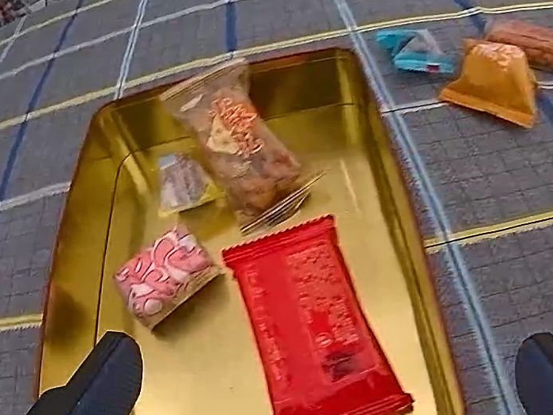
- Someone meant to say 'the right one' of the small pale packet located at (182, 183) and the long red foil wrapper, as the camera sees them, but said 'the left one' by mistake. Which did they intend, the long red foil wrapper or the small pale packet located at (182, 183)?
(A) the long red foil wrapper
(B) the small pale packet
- (A) the long red foil wrapper
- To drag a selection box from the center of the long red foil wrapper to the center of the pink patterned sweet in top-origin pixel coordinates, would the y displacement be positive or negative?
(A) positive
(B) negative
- (B) negative
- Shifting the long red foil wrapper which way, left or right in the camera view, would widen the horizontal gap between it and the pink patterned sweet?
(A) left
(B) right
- (B) right
